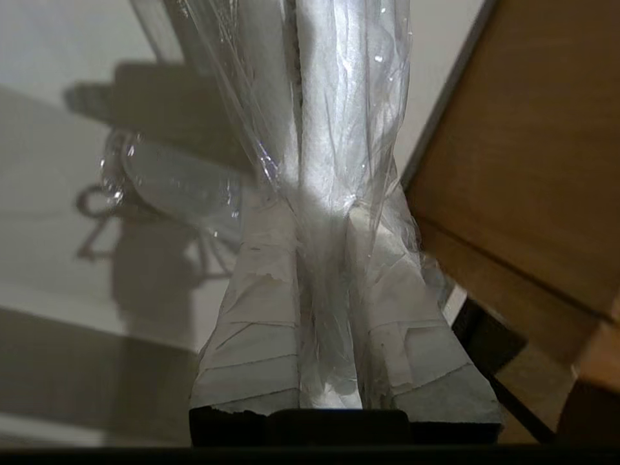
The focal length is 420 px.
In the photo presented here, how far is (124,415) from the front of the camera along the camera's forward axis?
0.375 meters

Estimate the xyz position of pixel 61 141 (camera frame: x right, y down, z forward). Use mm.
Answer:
(-254, -93, 404)

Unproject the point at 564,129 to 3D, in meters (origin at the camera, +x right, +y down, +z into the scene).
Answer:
(0.099, -0.040, 0.168)

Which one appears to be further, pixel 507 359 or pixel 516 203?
pixel 507 359

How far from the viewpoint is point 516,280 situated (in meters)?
0.167

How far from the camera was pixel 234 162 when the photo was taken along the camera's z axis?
42.4 centimetres

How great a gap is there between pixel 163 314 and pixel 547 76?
0.436 metres

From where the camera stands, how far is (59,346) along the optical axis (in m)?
0.419

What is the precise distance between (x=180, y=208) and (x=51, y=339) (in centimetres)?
19.7

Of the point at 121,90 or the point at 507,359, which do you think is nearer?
the point at 121,90

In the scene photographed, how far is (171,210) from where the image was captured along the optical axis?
42.9cm

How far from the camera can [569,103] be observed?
170mm

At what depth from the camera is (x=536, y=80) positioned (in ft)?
0.626

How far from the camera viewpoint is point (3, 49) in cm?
36.7

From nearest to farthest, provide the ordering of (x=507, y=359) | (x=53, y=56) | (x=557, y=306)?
(x=557, y=306) < (x=53, y=56) < (x=507, y=359)

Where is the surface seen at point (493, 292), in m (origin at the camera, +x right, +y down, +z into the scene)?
(0.076, 0.025, 0.177)

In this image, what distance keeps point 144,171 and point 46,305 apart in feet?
0.644

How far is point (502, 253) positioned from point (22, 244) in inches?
18.04

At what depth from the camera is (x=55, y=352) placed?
0.410 m

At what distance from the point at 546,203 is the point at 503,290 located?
38mm

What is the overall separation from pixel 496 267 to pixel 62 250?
43.1cm

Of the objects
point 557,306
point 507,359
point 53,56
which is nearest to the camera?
point 557,306
